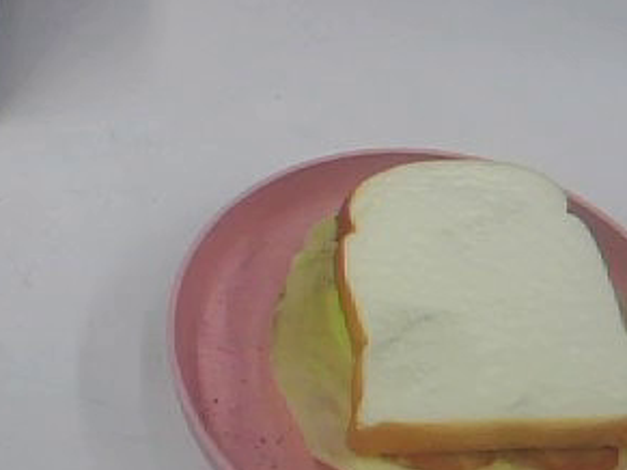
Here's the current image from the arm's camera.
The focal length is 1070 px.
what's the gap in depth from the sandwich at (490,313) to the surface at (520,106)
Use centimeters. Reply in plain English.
16.5 cm, approximately.
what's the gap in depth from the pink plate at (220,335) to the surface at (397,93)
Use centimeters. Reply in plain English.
12.5 cm, approximately.
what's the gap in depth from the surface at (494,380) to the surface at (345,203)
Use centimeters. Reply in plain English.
6.4 cm, approximately.
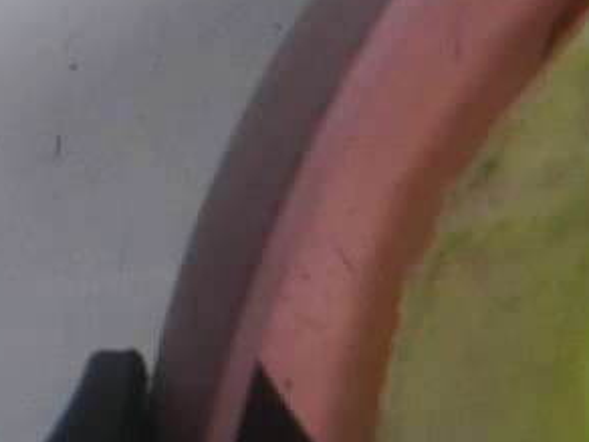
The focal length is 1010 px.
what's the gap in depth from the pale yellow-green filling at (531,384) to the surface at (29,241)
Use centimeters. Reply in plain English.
14.1 cm, approximately.
